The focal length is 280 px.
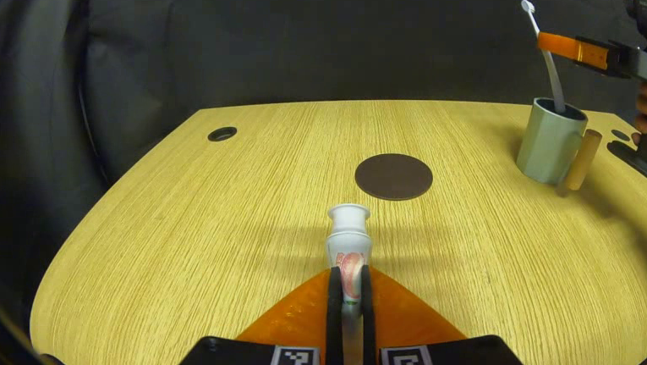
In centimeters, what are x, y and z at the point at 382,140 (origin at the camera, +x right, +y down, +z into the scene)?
(9.4, -7.6, 41.9)

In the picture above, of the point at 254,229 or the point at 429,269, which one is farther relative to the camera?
the point at 254,229

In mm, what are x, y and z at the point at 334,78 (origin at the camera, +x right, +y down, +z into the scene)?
(19, -243, 521)

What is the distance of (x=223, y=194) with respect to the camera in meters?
0.35

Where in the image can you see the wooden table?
[189, 233]

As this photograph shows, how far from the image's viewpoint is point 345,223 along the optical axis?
16.9cm

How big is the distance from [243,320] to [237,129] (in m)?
0.40

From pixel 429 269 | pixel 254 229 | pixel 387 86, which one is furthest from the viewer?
pixel 387 86

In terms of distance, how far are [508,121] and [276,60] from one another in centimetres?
49.8

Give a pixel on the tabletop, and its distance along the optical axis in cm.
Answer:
(223, 134), 49.7 cm

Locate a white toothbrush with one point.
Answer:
[556, 91]

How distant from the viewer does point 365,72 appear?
1.643ft

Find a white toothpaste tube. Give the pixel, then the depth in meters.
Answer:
(348,242), 0.158 meters

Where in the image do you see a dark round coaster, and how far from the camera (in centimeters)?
[393,177], 34.1 centimeters

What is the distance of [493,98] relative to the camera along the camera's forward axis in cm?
48.9

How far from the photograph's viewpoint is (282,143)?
44.1cm

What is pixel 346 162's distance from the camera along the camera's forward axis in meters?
0.38

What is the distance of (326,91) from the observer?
0.55 metres

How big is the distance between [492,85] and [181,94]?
0.74 m

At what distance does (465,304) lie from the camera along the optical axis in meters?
0.19

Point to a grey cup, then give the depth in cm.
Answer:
(551, 141), 25.0 cm

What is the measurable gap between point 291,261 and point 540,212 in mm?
297

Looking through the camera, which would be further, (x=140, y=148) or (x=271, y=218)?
(x=140, y=148)
